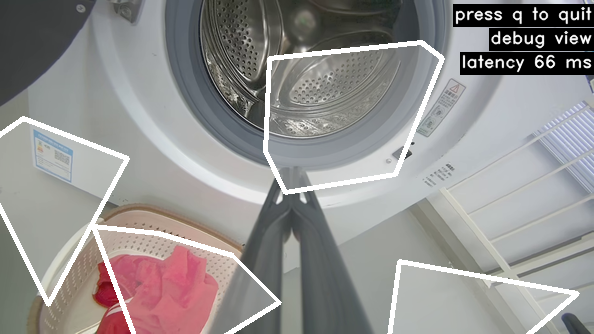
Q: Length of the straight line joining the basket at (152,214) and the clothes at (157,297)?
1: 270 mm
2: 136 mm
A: 2
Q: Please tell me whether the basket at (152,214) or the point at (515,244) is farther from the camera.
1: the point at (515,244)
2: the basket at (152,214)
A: 1
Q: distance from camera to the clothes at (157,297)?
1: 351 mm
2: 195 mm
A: 1
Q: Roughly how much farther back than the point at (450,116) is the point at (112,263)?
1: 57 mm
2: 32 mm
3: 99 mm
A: 3
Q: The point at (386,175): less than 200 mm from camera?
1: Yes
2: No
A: 2
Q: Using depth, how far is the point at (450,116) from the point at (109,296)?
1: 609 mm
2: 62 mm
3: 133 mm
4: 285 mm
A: 1
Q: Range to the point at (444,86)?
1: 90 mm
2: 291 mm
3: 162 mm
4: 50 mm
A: 2
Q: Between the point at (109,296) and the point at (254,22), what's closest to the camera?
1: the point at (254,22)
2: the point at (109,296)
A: 2
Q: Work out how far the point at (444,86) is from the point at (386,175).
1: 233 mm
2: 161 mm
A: 2
